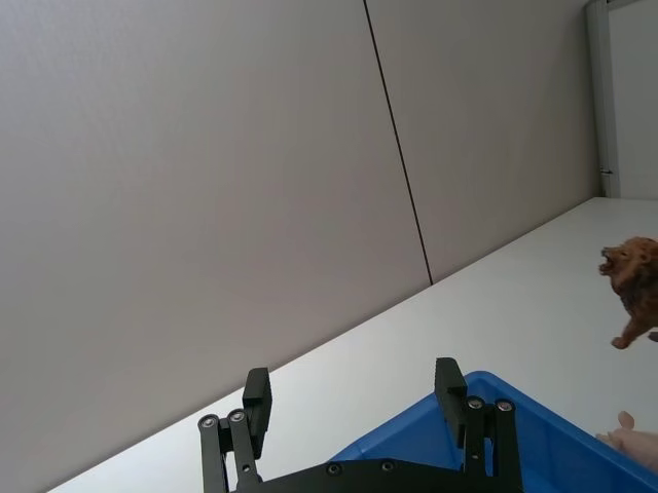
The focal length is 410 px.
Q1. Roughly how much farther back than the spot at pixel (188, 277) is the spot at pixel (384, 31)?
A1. approx. 2.9 inches

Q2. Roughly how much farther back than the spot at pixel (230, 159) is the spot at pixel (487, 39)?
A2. approx. 5.7 inches

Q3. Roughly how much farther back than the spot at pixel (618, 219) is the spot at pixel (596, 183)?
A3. approx. 4.4 inches

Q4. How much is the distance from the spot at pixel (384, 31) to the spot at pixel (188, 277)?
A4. approx. 16.3 inches

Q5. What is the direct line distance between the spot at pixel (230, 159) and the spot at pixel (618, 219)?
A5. approx. 25.5 inches

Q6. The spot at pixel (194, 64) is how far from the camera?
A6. approx. 17.7 inches

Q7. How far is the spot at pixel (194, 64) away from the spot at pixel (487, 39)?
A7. approx. 17.6 inches

